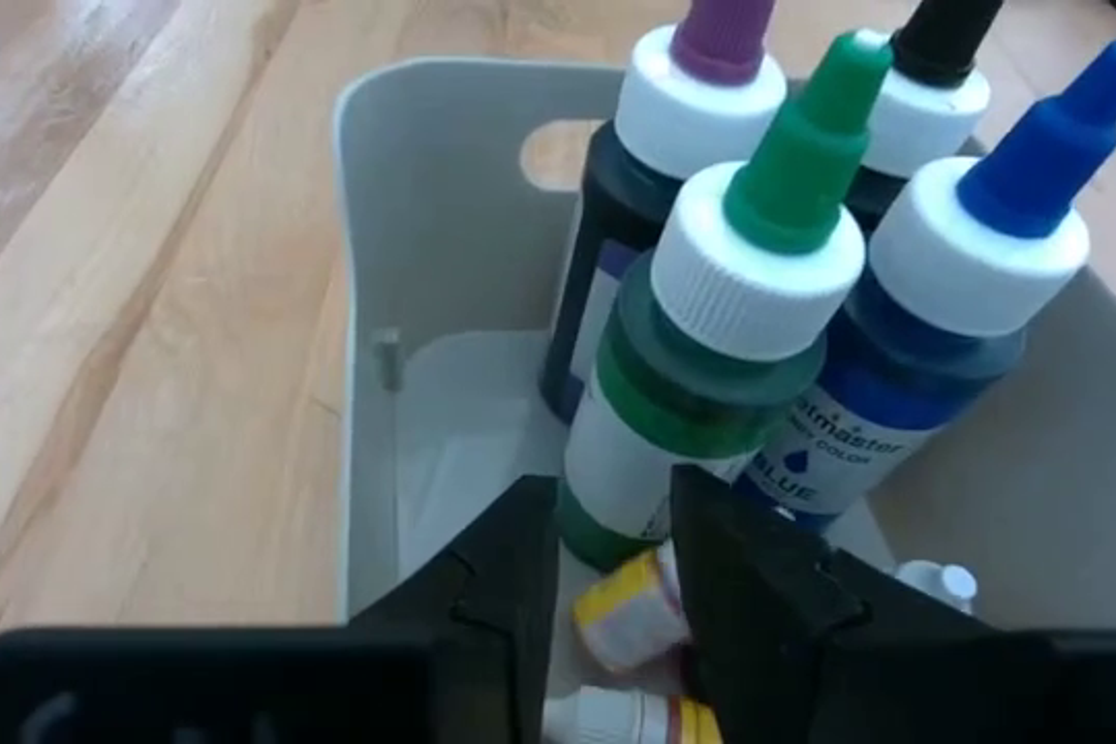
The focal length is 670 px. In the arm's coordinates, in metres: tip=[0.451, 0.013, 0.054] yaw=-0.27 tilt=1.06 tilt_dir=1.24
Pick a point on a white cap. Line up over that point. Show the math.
White cap: at (751, 298)
Spot straight below the gripper: (575, 594)
Offset right in the picture: about 0.011 m
Offset up in the picture: about 0.008 m
Picture right, in the arm's axes = (cos(yaw), sin(yaw)) = (cos(-0.27), sin(-0.27)) = (0.964, -0.267)
Picture up, in the arm's axes = (-sin(yaw), cos(yaw)) = (0.267, 0.964)
Move = offset right * picture right + offset up * picture up = 0.011 * (0.964, -0.267) + 0.008 * (0.267, 0.964) = (0.013, 0.005) m
New position = tip + move = (0.451, 0.013) + (0.013, 0.005) = (0.464, 0.018) m
Distance to move = sqrt(0.013^2 + 0.005^2) = 0.014 m
Lined up before the move (within 0.02 m)? 0.014 < 0.02, so yes
